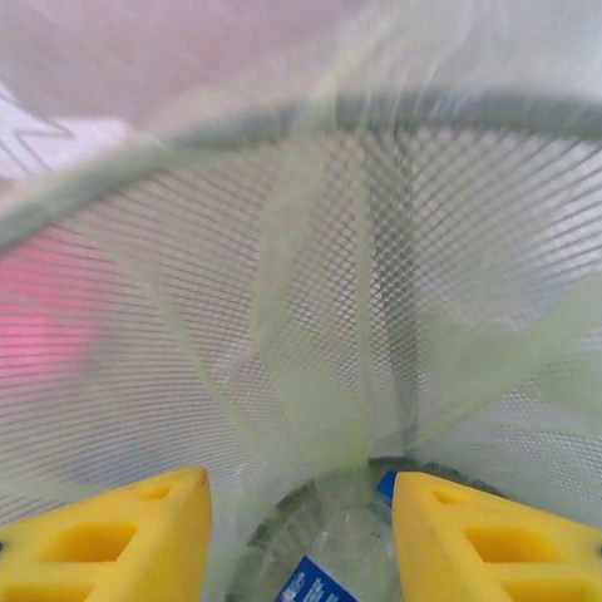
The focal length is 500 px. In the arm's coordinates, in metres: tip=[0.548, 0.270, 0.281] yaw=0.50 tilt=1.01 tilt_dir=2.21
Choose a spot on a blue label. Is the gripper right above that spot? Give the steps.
Blue label: at (309, 583)
Going straight down, the gripper lands at: (384, 573)
Gap right in the image ≈ -0.040 m
Gap up in the image ≈ -0.005 m
Image right, in the arm's axes = (cos(yaw), sin(yaw)) = (cos(0.50), sin(0.50)) = (0.878, 0.479)
Image up, in the arm's axes = (-sin(yaw), cos(yaw)) = (-0.479, 0.878)
Move = gap right × image right + gap up × image up = -0.040 × (0.878, 0.479) + (-0.005) × (-0.479, 0.878) = (-0.033, -0.024) m
Goal = tip + move = (0.548, 0.270) + (-0.033, -0.024) = (0.515, 0.246) m
Length of the move = √((-0.033)² + (-0.024)²) = 0.041 m
Lined up (within 0.02 m)? 0.041 ≥ 0.02, so no
